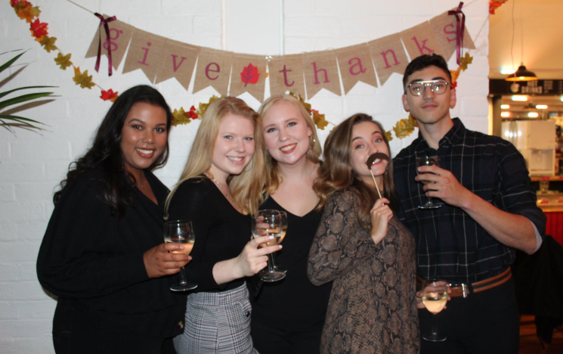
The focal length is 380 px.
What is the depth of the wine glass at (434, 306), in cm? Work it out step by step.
Edge pixels: (437, 280), (432, 341)
Actual size: about 29.0 cm
Size in the image = sqrt((437 - 432)^2 + (341 - 280)^2) = 61 px
Depth = focal length * actual size / size in the image = 380 * 29.0 / 61 = 180.7 cm
